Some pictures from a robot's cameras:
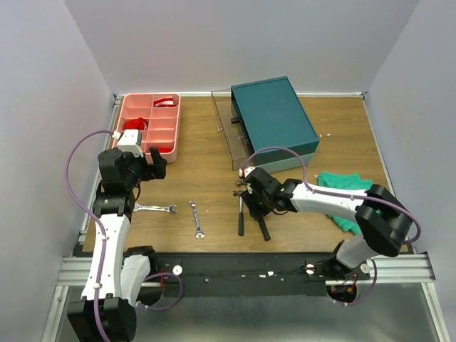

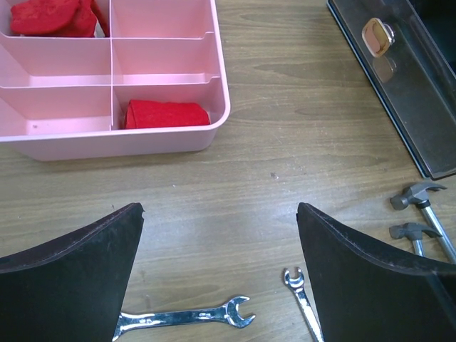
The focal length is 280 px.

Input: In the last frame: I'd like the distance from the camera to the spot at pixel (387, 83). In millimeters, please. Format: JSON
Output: {"estimate_mm": 403}
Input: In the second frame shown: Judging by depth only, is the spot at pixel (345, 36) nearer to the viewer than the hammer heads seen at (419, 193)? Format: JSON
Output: {"estimate": false}
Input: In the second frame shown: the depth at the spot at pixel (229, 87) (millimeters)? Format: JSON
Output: {"estimate_mm": 390}
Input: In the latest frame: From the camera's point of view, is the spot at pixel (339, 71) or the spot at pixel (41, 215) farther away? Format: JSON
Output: {"estimate": "spot at pixel (339, 71)"}
